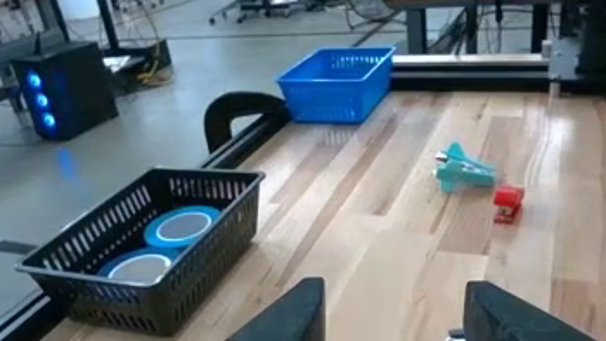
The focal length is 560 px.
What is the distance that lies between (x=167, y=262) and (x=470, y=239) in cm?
22.7

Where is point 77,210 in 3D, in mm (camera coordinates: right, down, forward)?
(-993, 181, 2550)

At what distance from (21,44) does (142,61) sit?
37.70 inches

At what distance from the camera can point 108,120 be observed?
3.671m

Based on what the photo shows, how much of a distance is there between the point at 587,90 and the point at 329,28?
4.520m

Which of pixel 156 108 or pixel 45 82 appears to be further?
pixel 156 108

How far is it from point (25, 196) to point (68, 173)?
0.259 metres

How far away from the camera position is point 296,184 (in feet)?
1.800

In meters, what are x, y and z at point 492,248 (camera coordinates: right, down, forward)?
(0.141, 0.058, 0.403)

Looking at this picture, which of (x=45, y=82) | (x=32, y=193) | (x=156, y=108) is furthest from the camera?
(x=156, y=108)

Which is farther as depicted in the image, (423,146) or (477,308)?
(423,146)

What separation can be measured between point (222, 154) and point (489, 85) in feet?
1.196

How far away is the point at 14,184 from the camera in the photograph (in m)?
2.932

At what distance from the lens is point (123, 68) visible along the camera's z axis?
13.637ft

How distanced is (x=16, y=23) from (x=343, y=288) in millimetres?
3919

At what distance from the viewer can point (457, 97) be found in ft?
2.360

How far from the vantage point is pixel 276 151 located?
0.635m

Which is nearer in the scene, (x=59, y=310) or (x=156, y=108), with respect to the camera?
(x=59, y=310)

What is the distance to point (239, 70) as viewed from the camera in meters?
4.380

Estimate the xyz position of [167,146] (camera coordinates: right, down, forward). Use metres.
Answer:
(-0.728, -0.125, 3.121)

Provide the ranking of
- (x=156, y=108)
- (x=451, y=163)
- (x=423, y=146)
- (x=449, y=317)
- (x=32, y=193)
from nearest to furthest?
(x=449, y=317)
(x=451, y=163)
(x=423, y=146)
(x=32, y=193)
(x=156, y=108)

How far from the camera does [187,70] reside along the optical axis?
4.554 m

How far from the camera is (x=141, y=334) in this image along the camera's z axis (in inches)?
14.64
